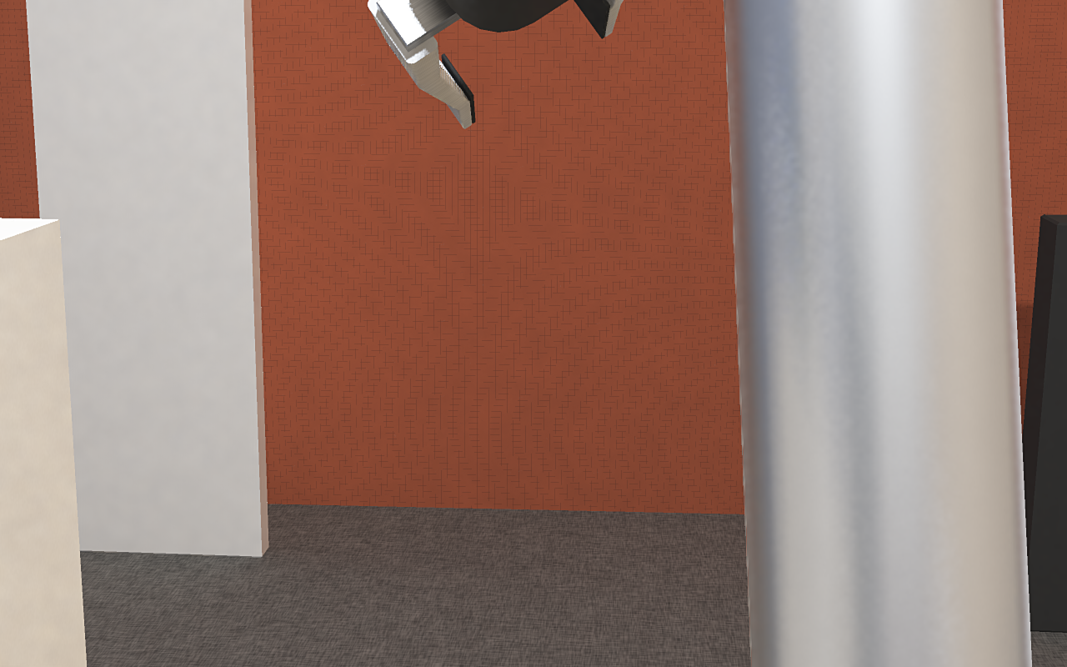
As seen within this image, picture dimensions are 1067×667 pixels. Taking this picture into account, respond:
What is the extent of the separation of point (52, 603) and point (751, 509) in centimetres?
13.7

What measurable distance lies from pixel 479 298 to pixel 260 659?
3.004ft

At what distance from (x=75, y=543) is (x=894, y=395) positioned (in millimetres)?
165

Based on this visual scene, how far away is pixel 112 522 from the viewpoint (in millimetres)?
2796

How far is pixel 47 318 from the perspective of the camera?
284mm

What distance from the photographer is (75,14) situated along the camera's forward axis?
102.21 inches

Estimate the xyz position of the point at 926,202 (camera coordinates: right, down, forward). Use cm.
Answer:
(6.8, -2.3, 25.8)

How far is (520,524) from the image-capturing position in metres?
2.984

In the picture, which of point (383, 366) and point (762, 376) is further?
point (383, 366)

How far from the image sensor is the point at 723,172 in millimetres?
2908

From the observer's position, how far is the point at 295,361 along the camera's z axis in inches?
119.22

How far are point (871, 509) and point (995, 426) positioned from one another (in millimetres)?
28

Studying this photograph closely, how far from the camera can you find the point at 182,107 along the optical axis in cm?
261.8

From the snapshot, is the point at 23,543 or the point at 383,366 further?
the point at 383,366

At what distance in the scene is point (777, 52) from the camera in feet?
0.874

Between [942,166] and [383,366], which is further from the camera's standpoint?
[383,366]

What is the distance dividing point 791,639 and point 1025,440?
236.9cm

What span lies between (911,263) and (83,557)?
2.726 metres

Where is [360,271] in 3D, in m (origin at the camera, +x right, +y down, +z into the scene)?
(-0.348, -0.125, 2.982)

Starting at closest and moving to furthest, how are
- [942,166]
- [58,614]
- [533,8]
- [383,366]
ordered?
1. [942,166]
2. [58,614]
3. [533,8]
4. [383,366]

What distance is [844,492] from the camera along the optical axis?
10.21 inches

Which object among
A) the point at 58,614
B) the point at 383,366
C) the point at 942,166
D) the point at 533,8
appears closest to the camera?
the point at 942,166

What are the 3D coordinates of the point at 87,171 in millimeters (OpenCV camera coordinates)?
(-798, -290, 2655)
